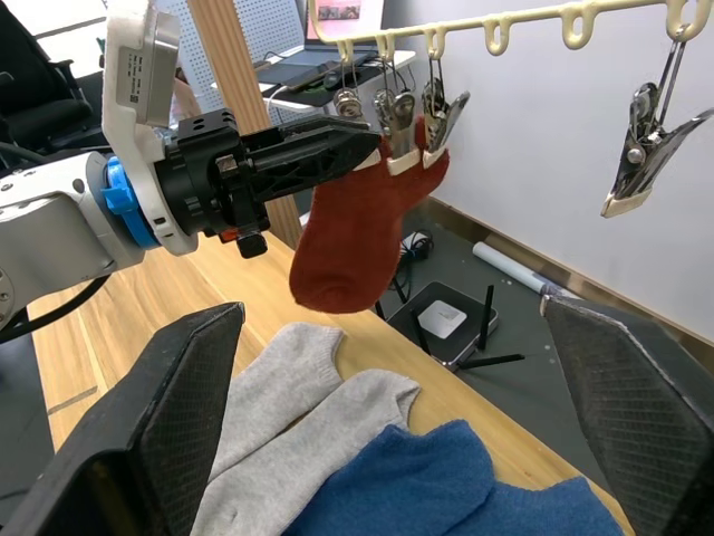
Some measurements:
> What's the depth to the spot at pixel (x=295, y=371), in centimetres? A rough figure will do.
40 centimetres.
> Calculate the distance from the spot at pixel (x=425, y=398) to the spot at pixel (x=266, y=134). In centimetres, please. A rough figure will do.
24 centimetres.
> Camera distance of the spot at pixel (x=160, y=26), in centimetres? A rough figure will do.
18 centimetres.
